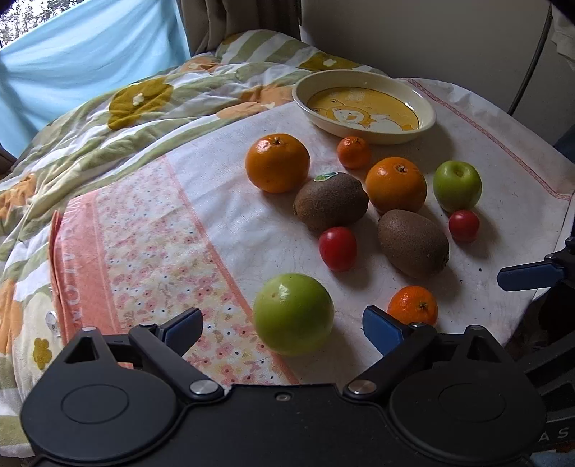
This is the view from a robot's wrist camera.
Tell me how wide the green apple @ x=292, y=305 is. Roughly is fine. -> ~5 cm
which is deeper the flowered quilt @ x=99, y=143 or the bowl -> the flowered quilt
The green apple @ x=292, y=305 — depth? Roughly is fine. -> ~15 cm
